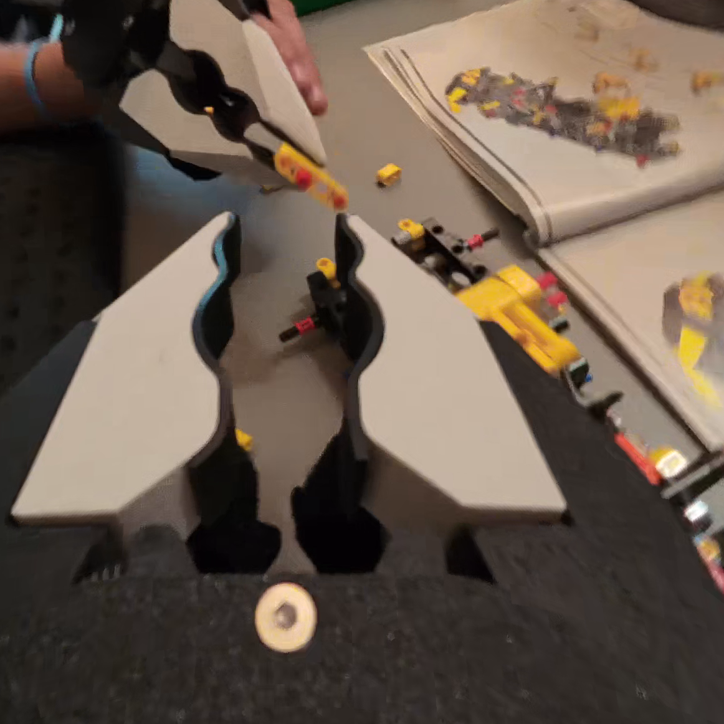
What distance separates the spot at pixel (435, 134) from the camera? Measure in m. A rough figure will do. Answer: It's 0.33 m away.
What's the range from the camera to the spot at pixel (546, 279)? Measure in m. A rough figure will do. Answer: 0.18 m from the camera.
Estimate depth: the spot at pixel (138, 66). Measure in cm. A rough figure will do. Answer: The spot at pixel (138, 66) sits about 20 cm away.
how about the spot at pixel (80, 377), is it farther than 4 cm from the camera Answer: Yes
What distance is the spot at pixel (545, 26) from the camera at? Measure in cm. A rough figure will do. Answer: Roughly 38 cm.
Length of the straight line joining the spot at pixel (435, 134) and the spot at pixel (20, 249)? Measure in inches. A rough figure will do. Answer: My estimate is 11 in.
